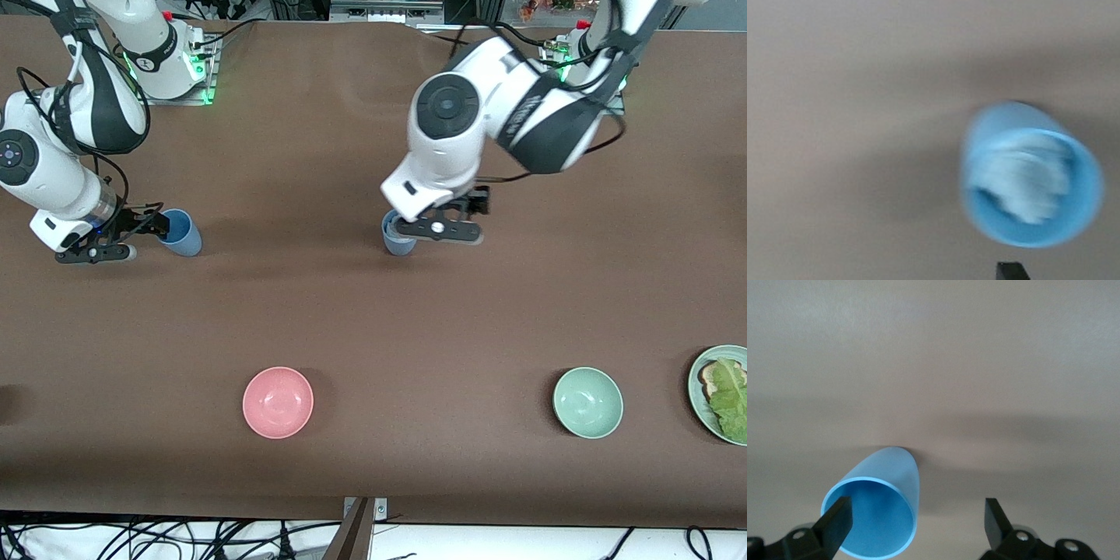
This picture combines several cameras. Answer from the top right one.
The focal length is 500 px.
Operator: the depth at the cup at (1031, 176) (centimetres)? A rough figure will do. Don't use digits.
Robot: thirty-five centimetres
Operator: How far into the scene is the spot at pixel (1110, 5), counting from the camera (centimetres)? A rough figure will do. Don't use digits.
Robot: thirty-eight centimetres
Operator: what is distance of the spot at pixel (1089, 34) to the camera
(Unit: centimetres) A rough figure will do. Don't use digits.
Robot: thirty-eight centimetres
Operator: what is distance of the spot at pixel (845, 35) to the camera
(Unit: centimetres) A rough figure will do. Don't use digits.
Robot: thirty-eight centimetres
Operator: Which is farther away in this picture, the spot at pixel (831, 275) or the spot at pixel (962, 74)?
Robot: the spot at pixel (831, 275)
Operator: Depth to the spot at pixel (1035, 3), please. (Unit: centimetres) A rough figure will do. Don't use digits.
Robot: thirty-seven centimetres
Operator: Please report the distance between the lens and the spot at pixel (941, 123). (Unit: centimetres) A rough figure will do. Don't use digits.
Robot: forty-one centimetres
